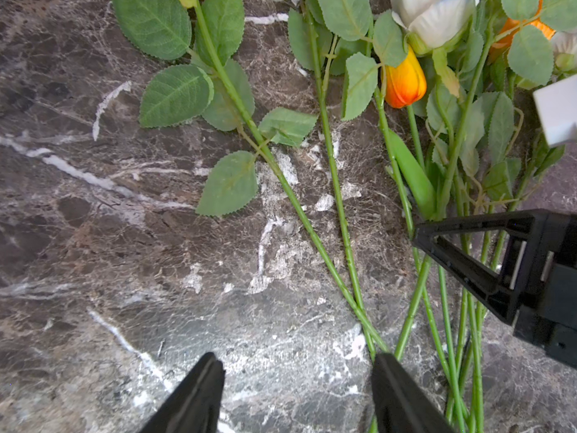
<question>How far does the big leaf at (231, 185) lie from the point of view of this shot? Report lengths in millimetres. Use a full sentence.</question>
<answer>The estimated depth of the big leaf at (231, 185) from the camera is 196 mm.</answer>
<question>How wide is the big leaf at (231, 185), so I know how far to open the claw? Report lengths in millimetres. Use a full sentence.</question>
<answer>To grasp the big leaf at (231, 185), the gripper must open about 35 mm.</answer>
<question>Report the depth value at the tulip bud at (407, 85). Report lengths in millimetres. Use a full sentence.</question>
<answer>Relative to the camera, the tulip bud at (407, 85) sits at a depth of 218 mm.</answer>
